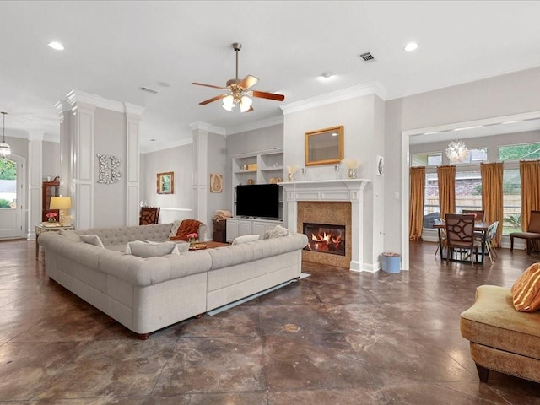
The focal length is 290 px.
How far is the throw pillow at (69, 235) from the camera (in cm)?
423.0
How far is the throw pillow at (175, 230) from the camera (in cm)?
615.6
